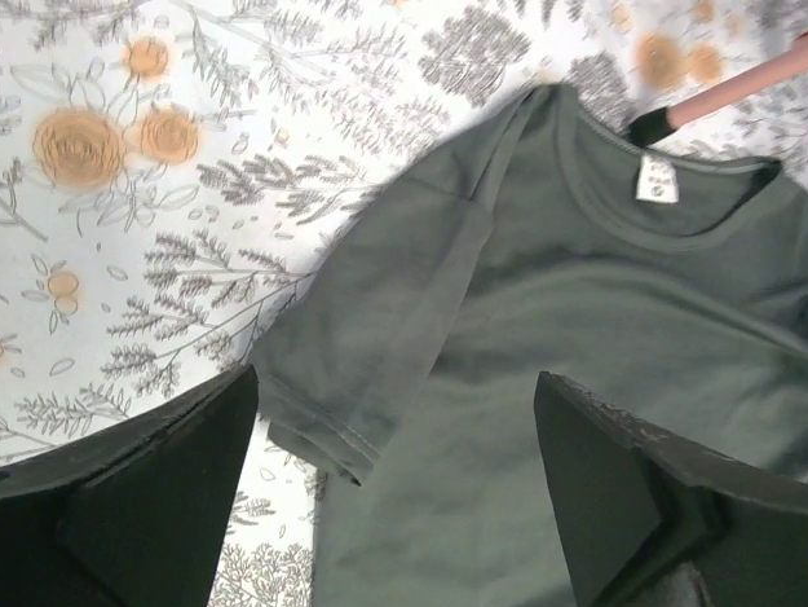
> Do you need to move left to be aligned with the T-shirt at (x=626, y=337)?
no
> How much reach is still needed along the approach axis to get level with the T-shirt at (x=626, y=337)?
14.1 cm
